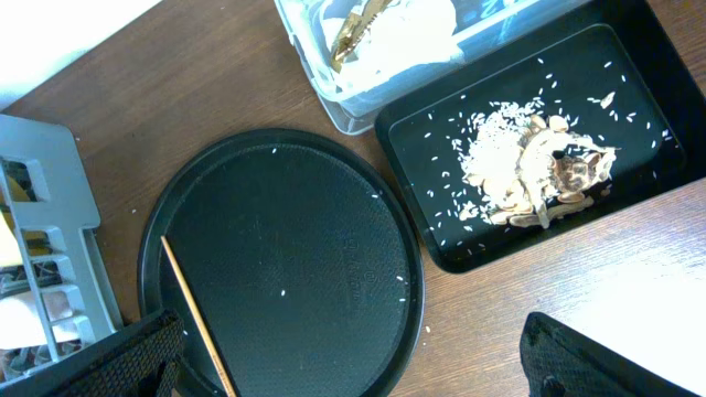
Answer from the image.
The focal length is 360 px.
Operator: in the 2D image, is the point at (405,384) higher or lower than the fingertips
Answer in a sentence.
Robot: The point at (405,384) is lower in the 2D image.
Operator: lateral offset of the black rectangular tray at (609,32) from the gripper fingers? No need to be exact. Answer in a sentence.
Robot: I need to move sideways to line up with the black rectangular tray at (609,32), and the move is 26 centimeters to the right.
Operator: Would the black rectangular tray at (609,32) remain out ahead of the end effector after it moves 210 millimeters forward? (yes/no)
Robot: Yes
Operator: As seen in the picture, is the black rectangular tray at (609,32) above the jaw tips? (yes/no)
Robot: Yes.
